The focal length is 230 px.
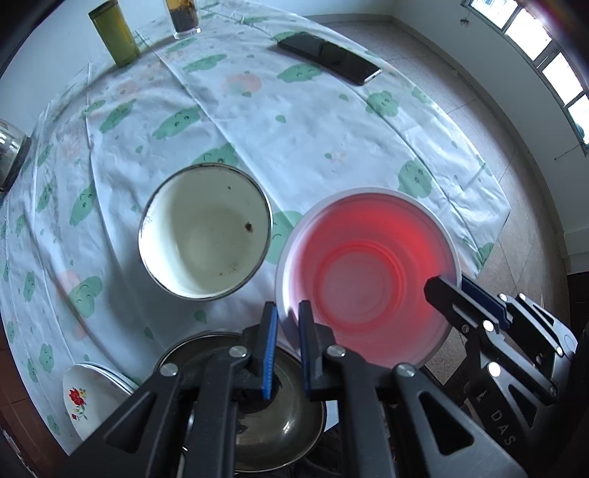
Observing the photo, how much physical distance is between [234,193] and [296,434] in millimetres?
206

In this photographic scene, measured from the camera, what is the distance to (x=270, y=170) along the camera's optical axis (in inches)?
8.30

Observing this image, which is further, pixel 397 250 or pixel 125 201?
pixel 125 201

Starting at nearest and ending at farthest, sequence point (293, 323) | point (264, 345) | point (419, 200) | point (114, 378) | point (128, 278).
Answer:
point (264, 345) < point (293, 323) < point (114, 378) < point (128, 278) < point (419, 200)

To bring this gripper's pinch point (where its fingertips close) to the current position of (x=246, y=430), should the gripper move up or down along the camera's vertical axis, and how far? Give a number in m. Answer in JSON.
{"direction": "down", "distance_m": 0.114}

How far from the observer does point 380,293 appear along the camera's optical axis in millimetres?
162

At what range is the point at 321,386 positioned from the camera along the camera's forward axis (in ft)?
0.214

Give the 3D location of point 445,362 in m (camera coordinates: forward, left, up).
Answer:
(0.827, -0.796, -0.562)

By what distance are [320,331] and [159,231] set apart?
0.502 ft

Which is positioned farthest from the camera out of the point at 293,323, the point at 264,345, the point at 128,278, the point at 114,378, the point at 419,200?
the point at 419,200

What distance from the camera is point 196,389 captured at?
6.3 cm

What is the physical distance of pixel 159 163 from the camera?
20.8 centimetres

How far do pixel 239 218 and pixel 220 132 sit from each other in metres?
0.107

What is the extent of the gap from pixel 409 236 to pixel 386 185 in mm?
99

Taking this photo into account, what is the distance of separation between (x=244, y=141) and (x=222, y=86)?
109 millimetres

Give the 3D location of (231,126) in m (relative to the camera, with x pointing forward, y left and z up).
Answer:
(0.218, 0.063, 0.139)

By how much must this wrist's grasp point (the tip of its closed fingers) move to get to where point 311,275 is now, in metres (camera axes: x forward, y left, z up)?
(0.027, -0.017, 0.018)

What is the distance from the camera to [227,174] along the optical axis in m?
0.167

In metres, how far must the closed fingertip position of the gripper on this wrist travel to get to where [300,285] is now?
0.022

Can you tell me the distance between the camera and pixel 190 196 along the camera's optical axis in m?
0.179

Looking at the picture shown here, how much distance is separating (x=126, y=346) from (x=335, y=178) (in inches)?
10.96

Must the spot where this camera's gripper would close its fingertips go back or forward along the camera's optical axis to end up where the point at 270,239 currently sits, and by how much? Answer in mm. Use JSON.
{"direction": "forward", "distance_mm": 22}

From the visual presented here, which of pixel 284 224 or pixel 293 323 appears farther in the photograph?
pixel 284 224

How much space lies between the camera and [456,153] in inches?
9.09

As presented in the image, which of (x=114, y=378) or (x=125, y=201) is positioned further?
(x=125, y=201)

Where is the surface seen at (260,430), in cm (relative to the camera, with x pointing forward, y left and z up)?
(13.9, 2.2, -14.5)

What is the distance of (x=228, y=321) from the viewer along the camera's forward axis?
0.187 meters
